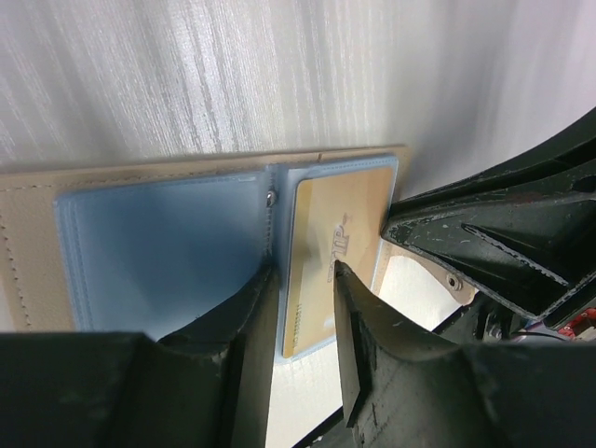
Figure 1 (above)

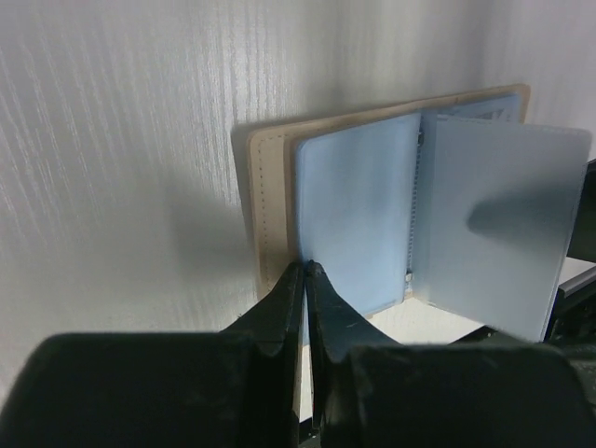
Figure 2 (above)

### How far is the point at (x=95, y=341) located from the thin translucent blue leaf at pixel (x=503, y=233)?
About 15.0 centimetres.

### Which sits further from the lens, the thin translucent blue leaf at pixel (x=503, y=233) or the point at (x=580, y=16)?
The point at (x=580, y=16).

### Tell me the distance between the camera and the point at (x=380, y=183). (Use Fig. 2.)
About 15.1 centimetres.

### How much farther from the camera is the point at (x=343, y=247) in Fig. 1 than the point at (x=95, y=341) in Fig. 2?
13.1 centimetres.

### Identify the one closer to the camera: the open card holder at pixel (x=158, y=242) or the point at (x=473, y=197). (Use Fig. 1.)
The open card holder at pixel (x=158, y=242).

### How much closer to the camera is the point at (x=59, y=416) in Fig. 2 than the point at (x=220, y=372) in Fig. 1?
2.3 centimetres.

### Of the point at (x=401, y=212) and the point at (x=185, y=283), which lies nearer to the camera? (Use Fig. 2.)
The point at (x=185, y=283).

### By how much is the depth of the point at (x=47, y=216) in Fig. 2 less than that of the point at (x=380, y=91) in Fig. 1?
4.7 centimetres.

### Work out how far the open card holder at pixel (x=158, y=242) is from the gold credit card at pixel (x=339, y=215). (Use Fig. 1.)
About 7.4 centimetres.

